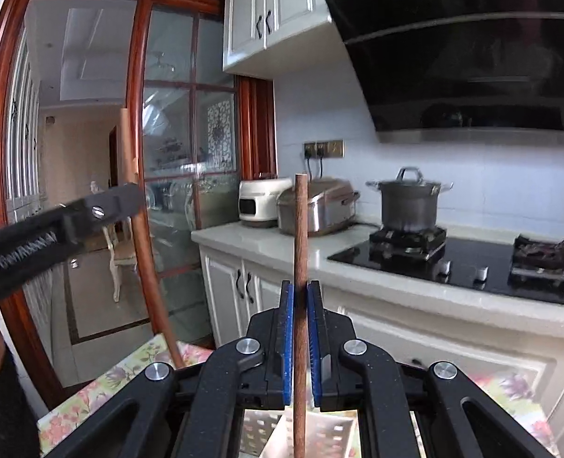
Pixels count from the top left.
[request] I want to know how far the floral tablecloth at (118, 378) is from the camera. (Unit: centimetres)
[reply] 46.1 centimetres
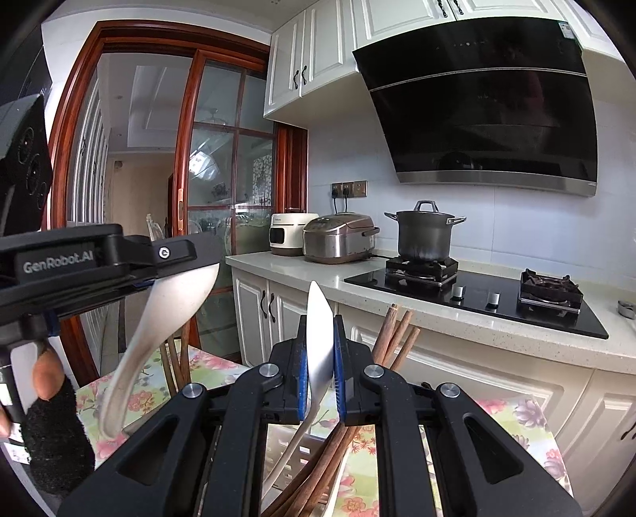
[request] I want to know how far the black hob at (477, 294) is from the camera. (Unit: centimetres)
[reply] 59.2 centimetres
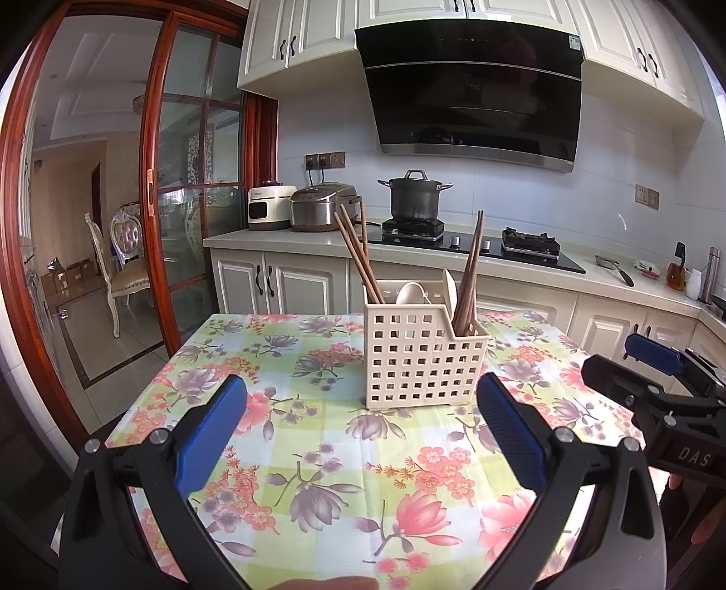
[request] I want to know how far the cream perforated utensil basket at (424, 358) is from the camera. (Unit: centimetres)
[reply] 30.8 centimetres
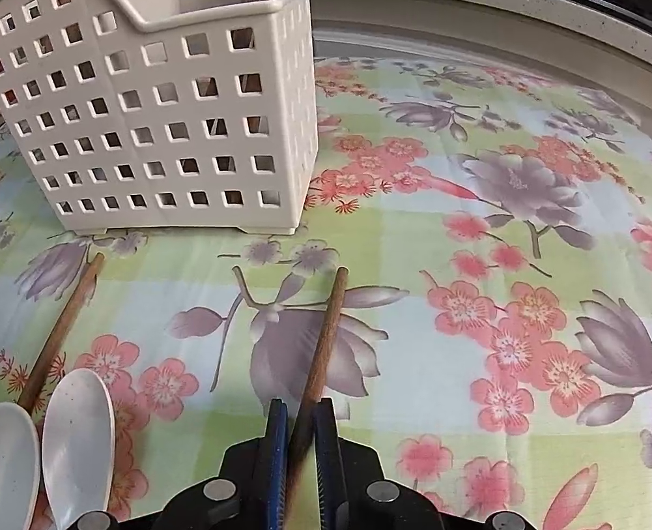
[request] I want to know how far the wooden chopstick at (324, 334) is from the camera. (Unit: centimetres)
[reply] 15.0 centimetres
